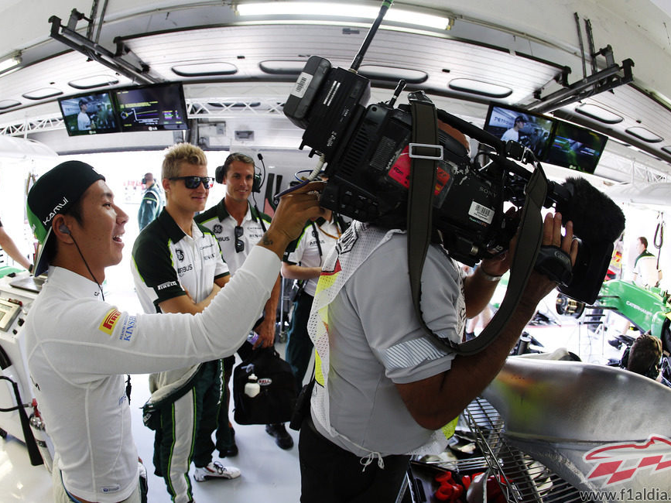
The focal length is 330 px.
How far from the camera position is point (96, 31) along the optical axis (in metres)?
3.74

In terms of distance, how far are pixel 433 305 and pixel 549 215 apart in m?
0.42

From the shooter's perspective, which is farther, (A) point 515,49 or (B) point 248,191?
(A) point 515,49

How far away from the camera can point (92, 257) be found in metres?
1.07

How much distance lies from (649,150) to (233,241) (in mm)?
7601

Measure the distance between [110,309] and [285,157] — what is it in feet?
16.0

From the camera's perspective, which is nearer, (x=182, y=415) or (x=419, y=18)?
(x=182, y=415)

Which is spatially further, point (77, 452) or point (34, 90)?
point (34, 90)

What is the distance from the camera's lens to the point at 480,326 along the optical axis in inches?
190

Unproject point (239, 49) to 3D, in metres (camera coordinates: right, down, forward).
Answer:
(-1.17, -2.44, 3.95)

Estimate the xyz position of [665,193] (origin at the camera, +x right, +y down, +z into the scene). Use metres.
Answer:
(4.60, -0.82, 4.73)

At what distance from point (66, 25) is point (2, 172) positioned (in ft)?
19.5

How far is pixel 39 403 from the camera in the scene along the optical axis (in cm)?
101

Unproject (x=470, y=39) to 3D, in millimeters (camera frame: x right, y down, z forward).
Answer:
(1420, -2241, 3519)

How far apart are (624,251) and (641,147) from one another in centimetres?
342

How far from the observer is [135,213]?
917 centimetres

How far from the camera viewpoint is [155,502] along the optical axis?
2104 mm

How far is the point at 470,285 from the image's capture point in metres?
1.28

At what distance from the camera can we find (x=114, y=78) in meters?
5.01

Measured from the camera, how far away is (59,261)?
1.02 m

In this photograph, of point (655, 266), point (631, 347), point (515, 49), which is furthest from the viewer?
point (655, 266)

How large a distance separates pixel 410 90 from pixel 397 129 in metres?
4.36

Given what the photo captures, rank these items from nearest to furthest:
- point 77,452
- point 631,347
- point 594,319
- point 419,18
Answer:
point 77,452
point 631,347
point 419,18
point 594,319
